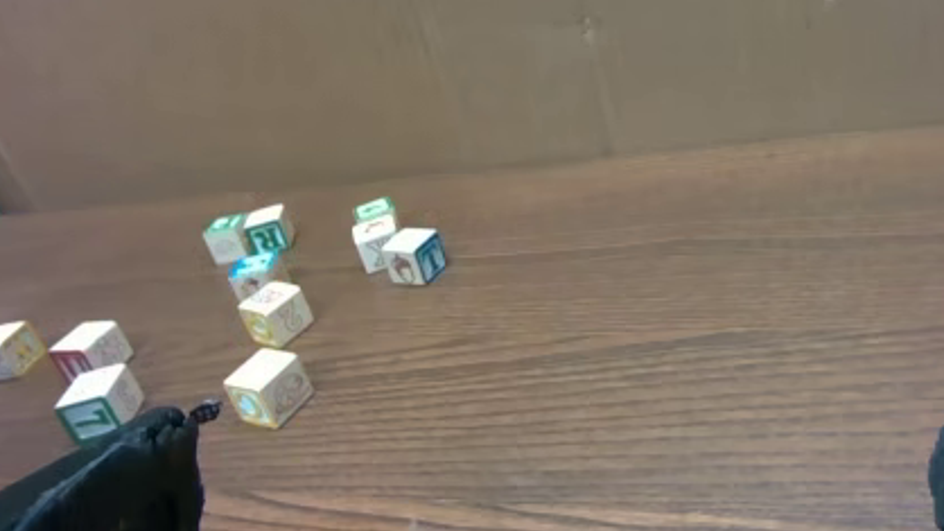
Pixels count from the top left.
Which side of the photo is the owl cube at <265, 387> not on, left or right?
Right.
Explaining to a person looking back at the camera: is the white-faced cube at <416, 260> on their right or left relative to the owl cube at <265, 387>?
Left.
